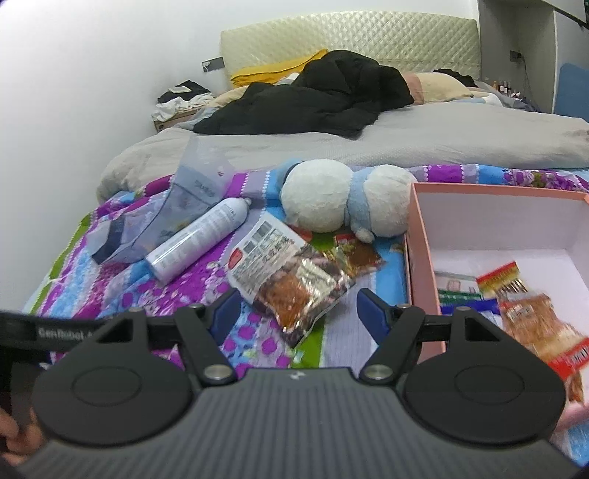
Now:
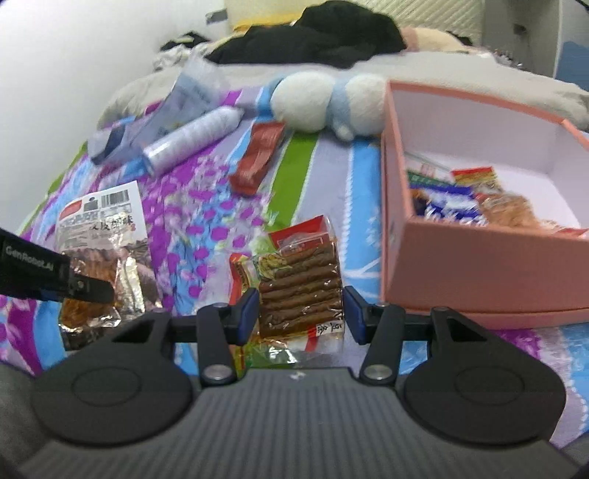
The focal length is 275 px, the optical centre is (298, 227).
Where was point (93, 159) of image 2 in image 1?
[93, 255]
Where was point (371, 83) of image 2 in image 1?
[393, 181]
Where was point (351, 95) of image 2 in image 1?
[371, 196]
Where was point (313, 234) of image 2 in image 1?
hidden
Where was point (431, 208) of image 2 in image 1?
hidden
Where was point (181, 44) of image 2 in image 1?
[179, 96]
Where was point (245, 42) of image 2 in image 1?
[245, 110]
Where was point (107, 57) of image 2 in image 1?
[104, 111]
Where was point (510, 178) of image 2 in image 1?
[531, 271]
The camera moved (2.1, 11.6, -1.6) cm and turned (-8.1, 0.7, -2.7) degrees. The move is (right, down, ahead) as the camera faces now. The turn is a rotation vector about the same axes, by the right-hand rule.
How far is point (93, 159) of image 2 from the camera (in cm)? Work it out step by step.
Same point in image 1: (93, 255)
Lens distortion: too large to triangulate
Depth by eye ≈ 42.4 cm
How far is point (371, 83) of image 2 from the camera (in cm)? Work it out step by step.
Same point in image 1: (393, 181)
Lens distortion: too large to triangulate
Depth by eye ≈ 38.3 cm
